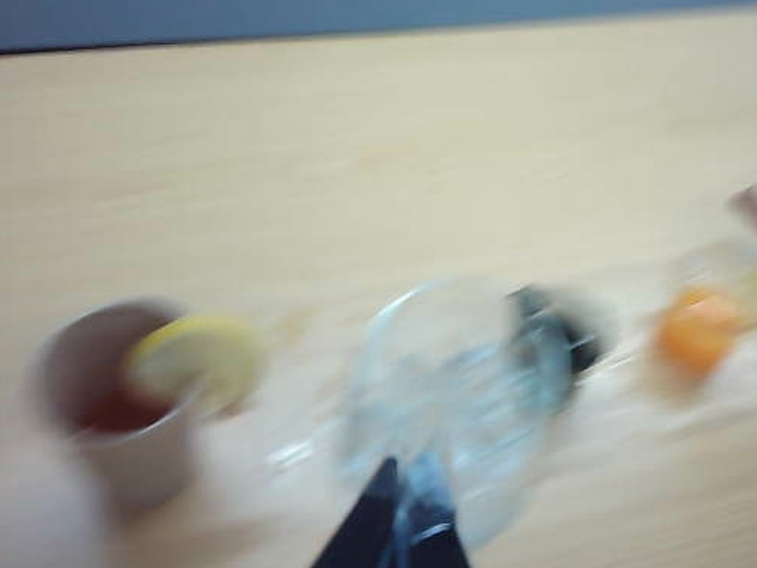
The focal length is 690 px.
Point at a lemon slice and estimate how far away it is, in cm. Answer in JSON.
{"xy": [208, 352], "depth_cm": 32.6}
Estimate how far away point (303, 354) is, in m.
0.449
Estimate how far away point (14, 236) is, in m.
0.483
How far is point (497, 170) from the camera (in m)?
0.602
